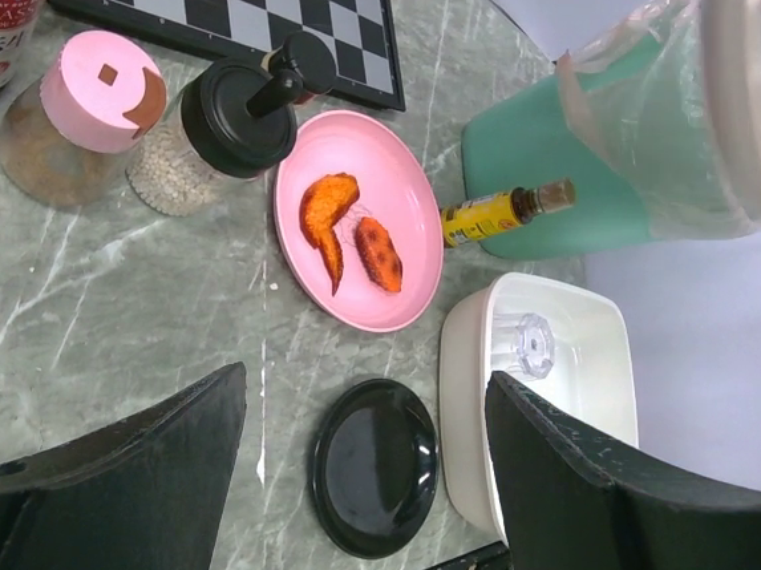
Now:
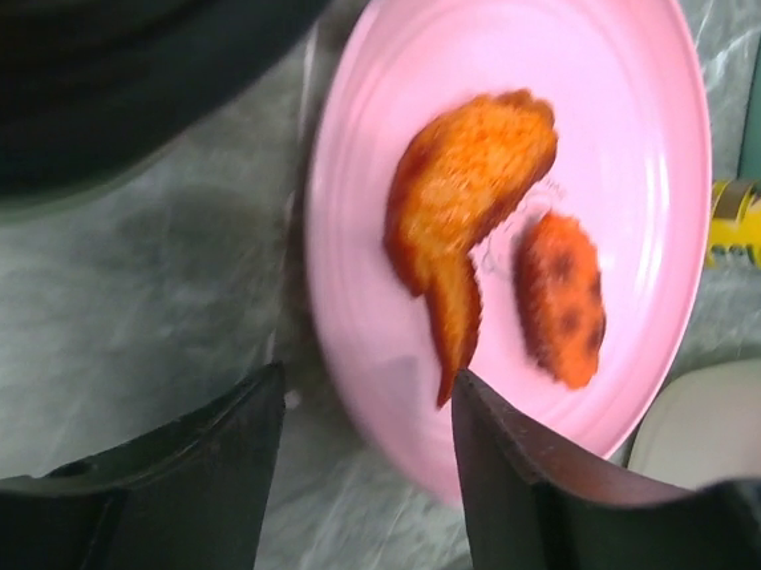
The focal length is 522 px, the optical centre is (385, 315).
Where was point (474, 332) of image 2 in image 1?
[341, 261]
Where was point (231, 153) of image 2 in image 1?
[245, 197]
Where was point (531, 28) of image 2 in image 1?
[343, 151]
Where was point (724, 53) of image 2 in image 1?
[442, 155]
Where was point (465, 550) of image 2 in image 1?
[359, 372]
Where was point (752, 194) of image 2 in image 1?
[457, 208]
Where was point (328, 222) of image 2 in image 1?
[281, 216]
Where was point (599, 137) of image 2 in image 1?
[382, 190]
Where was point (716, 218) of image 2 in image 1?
[447, 220]
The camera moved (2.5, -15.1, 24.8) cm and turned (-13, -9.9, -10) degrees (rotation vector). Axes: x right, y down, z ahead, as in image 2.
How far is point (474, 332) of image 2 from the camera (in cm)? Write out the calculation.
Match in image 1: (341, 261)
Lens distortion: small
With the camera's turn undone = (341, 261) rotated by (13, 9.9, 10) degrees = (453, 137)
Parallax in y = 137 − 332 = -195 px
Pixels from centre = 137 − 315 = -178 px
Depth = (focal length × move down − pixels from centre × move ahead) ÷ parallax = (522 × (-15.1) − (-178) × 24.8) ÷ (-195) = (-7882.2 − (-4414.4)) ÷ (-195) = -3467.8 ÷ (-195) = 17.8 cm
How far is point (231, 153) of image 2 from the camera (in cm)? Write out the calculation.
Match in image 1: (245, 197)
Lens distortion: small
With the camera's turn undone = (245, 197) rotated by (13, 9.9, 10) degrees = (365, 53)
Parallax in x = 365 − 231 = 134 px
Pixels from centre = 365 − 385 = -20 px
Depth = (focal length × move right − pixels from centre × move ahead) ÷ parallax = (522 × 2.5 − (-20) × 24.8) ÷ 134 = (1305 − (-496)) ÷ 134 = 1801 ÷ 134 = 13.4 cm
